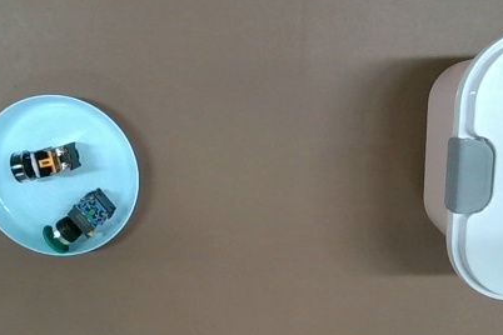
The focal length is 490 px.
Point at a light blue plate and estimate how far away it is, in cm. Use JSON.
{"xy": [49, 120], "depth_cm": 54.4}
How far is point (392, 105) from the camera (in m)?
0.542
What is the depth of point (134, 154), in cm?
54.4
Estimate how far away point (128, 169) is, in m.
0.551
